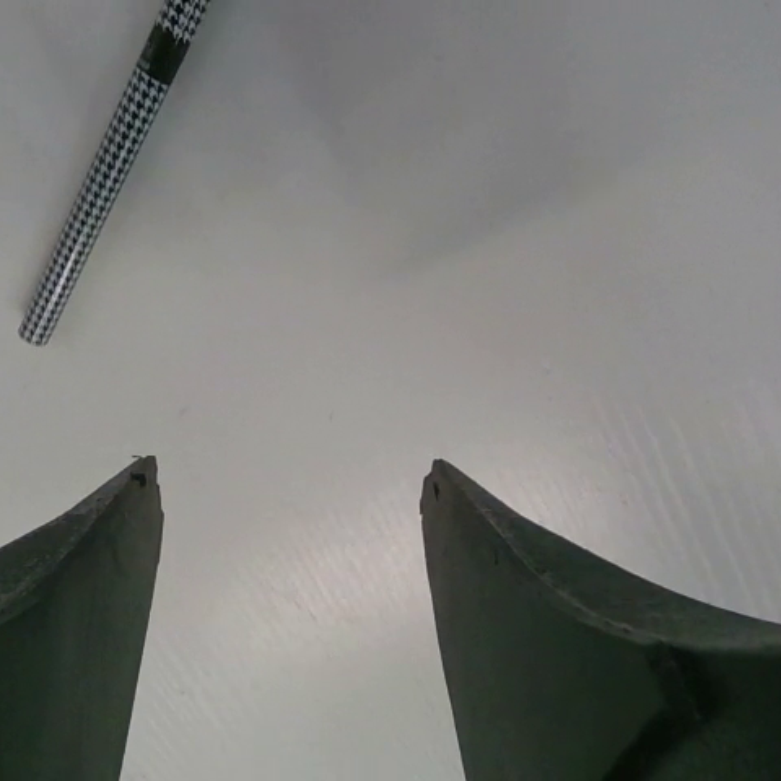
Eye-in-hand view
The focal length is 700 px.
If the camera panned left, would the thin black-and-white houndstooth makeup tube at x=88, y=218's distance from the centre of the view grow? No
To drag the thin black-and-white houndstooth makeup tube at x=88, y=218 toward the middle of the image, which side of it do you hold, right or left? Right
